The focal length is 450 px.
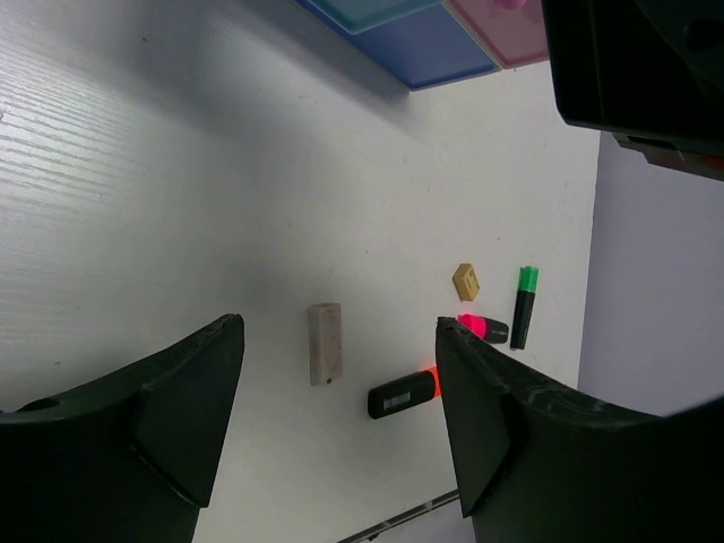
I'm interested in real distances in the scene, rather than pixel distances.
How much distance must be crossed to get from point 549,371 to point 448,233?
36.9 cm

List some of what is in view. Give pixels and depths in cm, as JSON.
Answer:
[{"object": "green highlighter", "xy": [525, 304], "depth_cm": 55.3}]

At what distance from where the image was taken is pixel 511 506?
0.077 m

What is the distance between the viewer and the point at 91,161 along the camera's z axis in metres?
0.197

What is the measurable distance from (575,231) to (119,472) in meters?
0.771

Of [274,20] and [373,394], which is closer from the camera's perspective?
[274,20]

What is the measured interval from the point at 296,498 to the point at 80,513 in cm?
26.2

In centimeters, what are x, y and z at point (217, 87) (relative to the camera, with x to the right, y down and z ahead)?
(-7.4, -10.2, 24.0)

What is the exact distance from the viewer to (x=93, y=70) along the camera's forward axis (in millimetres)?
196

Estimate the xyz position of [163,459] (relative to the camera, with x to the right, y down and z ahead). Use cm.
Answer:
(-3.8, 3.7, 8.9)

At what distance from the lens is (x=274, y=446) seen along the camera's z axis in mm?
284

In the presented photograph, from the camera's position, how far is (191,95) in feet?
0.755

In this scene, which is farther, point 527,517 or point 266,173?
point 266,173

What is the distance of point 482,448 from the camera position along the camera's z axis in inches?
3.67

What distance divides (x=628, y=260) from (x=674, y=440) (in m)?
0.888

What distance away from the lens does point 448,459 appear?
1.492 feet

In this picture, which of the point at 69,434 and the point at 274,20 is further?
the point at 274,20

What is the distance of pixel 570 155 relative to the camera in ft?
2.251
